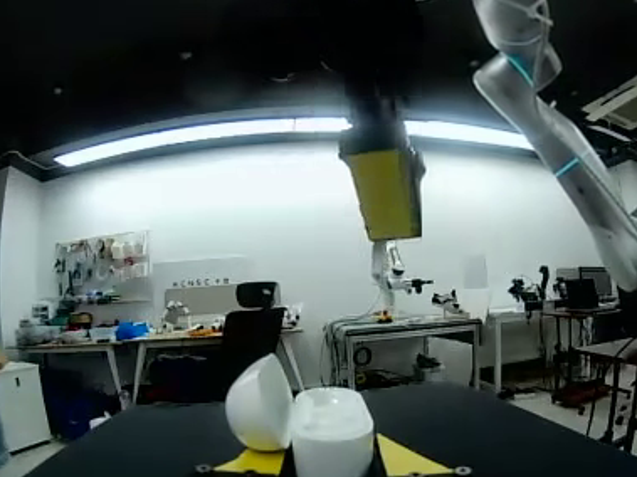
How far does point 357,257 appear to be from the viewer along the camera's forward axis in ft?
10.230

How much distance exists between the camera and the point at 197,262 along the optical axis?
10.004 feet

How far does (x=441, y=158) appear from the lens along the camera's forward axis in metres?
3.427

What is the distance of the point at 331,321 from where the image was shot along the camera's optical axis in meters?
2.951

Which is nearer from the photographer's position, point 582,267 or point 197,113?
point 197,113

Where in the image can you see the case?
(333,452)

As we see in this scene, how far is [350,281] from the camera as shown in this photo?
306.4 centimetres

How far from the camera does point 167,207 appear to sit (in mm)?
3161

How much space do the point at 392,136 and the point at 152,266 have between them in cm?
329.4

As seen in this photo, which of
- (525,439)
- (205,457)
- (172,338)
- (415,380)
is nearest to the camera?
(525,439)

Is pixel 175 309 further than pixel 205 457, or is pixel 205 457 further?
pixel 175 309

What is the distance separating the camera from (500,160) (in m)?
3.481

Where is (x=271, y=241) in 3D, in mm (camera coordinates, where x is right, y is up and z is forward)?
(-414, -17, 3119)

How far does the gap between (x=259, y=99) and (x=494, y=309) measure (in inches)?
109.10

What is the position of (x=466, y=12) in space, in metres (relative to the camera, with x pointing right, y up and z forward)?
(1.215, 2.064, 2.462)

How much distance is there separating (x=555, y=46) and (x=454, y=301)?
2.765m

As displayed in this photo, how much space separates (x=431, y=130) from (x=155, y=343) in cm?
294.2

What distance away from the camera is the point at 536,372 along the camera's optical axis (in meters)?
2.945
